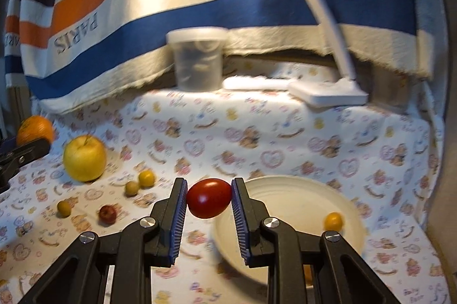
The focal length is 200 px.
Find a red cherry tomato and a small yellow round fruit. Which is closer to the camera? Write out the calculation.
Red cherry tomato: pixel (209, 196), depth ≈ 10.8 cm
Small yellow round fruit: pixel (333, 222), depth ≈ 19.8 cm
Comparison: 10.8 < 19.8
Closer to the camera: red cherry tomato
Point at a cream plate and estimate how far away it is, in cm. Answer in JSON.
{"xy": [302, 202], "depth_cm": 26.5}
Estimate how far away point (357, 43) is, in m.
0.218
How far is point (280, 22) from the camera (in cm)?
30.8
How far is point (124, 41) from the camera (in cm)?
29.4
